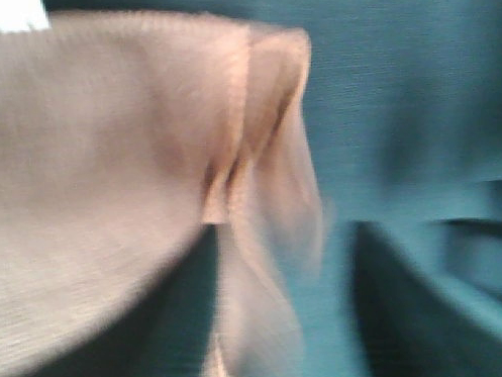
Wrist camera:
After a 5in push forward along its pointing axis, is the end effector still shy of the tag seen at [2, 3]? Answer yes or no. No.
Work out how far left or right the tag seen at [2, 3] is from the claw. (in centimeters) left 8.2
